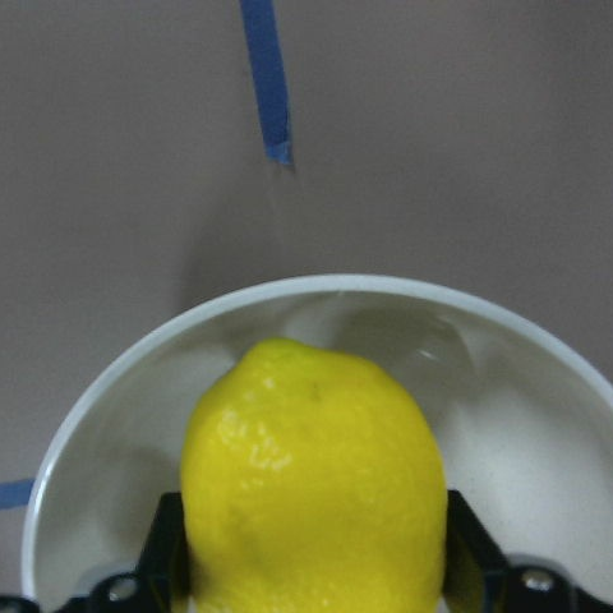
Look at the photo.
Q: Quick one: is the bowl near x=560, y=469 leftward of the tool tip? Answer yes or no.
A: no
